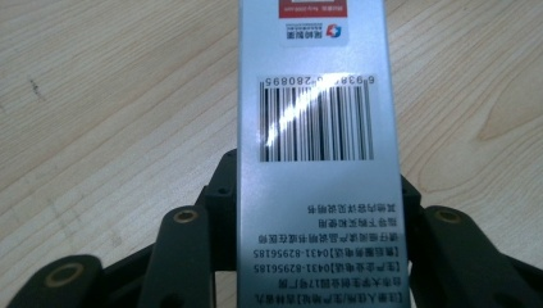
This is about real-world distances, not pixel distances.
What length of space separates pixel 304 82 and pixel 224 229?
0.151 ft

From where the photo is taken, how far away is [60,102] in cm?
15.7

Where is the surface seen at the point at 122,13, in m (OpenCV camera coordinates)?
(-0.090, -0.084, 0.166)

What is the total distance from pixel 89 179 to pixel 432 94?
7.59 inches

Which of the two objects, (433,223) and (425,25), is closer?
(433,223)

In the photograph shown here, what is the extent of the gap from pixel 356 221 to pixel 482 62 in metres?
0.148

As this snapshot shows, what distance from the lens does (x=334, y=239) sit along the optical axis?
0.065 meters

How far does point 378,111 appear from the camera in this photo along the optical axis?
0.070m

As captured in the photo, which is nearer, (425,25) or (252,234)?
(252,234)

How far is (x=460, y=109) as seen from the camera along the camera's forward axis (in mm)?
150

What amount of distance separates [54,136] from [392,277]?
179 millimetres

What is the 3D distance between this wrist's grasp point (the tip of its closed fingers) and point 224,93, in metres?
0.069

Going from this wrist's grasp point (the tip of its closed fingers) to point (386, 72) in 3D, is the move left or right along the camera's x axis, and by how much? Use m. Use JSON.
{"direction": "right", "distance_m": 0.020}

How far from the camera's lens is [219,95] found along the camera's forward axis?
6.11 inches

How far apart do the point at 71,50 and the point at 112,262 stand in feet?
0.407

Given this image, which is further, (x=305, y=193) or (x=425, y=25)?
(x=425, y=25)

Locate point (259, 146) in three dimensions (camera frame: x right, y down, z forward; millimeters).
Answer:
(-3, -2, 69)

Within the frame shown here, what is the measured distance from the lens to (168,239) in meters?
0.066

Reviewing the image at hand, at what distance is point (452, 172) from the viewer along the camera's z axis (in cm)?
14.4

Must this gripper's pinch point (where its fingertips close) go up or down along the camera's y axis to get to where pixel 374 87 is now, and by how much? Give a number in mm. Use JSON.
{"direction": "up", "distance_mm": 24}

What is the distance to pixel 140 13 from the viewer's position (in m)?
0.165

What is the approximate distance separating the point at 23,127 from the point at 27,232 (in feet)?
0.191

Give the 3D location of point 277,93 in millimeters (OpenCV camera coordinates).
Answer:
(1, -16, 71)

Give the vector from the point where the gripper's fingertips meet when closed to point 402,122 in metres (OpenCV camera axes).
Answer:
(0.061, -0.025, 0.036)

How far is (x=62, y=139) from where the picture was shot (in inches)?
6.06
